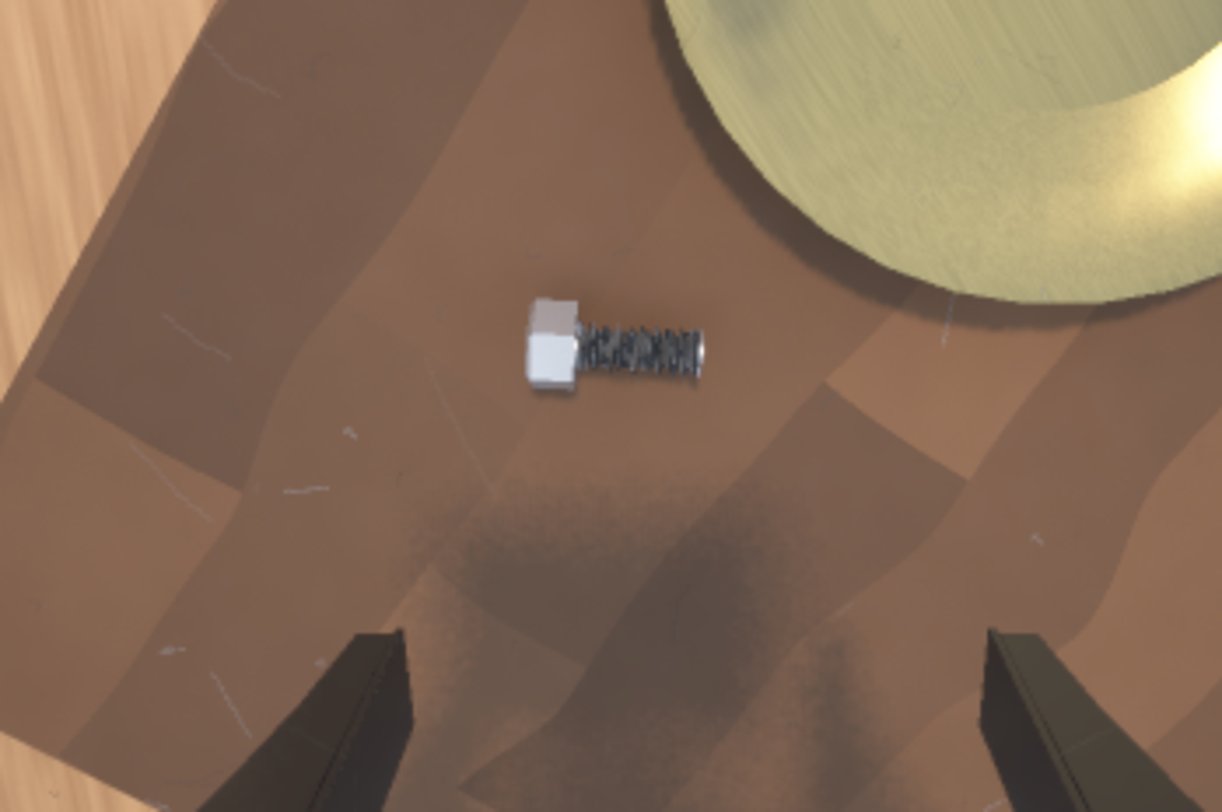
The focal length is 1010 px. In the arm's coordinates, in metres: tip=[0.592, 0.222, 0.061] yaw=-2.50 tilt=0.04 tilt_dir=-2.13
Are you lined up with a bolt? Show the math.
Bolt: at (575, 344)
Going straight down, the gripper lands at: (673, 395)
Gap right in the picture ≈ -0.019 m
Gap up in the picture ≈ 0.016 m
Picture right, in the arm's axes = (cos(yaw), sin(yaw)) = (cos(-2.50), sin(-2.50)) = (-0.801, -0.598)
Picture up, in the arm's axes = (-sin(yaw), cos(yaw)) = (0.598, -0.801)
Move = gap right * picture right + gap up * picture up = -0.019 * (-0.801, -0.598) + 0.016 * (0.598, -0.801) = (0.025, -0.001) m
Target = tip + move = (0.592, 0.222) + (0.025, -0.001) = (0.617, 0.221) m
Length of the move = sqrt(0.025^2 + (-0.001)^2) = 0.025 m
Lined up (within 0.02 m)? 0.025 >= 0.02, so no
